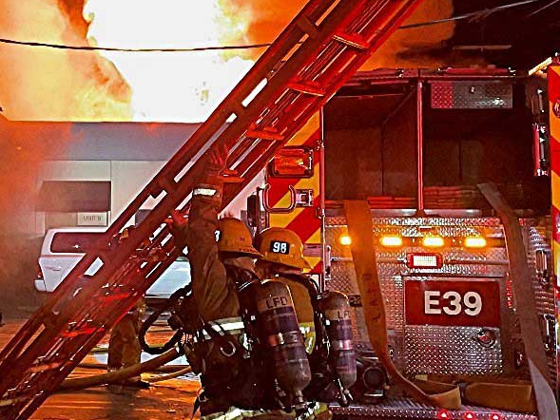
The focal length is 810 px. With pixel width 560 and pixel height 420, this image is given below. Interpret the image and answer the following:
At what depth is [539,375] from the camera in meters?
5.01

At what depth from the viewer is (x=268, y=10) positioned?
18.7 meters

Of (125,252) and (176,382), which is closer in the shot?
(125,252)

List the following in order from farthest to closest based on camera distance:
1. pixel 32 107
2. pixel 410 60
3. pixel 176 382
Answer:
pixel 32 107
pixel 410 60
pixel 176 382

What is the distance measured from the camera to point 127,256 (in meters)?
4.29

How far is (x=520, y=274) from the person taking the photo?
5.31 metres

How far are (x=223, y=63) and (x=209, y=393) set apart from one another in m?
18.3

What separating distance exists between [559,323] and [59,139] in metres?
15.6

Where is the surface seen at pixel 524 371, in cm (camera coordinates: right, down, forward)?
(161, 107, 555)

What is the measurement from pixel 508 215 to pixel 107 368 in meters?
5.61

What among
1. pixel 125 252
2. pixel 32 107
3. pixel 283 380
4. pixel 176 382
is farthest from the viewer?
pixel 32 107

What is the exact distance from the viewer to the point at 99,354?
11.7 metres

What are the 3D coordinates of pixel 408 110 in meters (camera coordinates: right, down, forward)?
(0.93, -0.73, 5.97)

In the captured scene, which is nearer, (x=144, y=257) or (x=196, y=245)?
(x=196, y=245)

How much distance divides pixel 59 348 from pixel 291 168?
1.88m

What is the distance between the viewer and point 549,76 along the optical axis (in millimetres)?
4972

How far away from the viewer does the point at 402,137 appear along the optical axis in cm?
630

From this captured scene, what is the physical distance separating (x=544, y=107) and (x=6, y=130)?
16452mm

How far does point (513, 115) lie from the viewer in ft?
19.6

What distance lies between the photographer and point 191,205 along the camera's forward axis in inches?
153

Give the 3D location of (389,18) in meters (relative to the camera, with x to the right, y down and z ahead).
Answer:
(0.59, -1.04, 4.39)

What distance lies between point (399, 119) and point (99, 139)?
13.6m
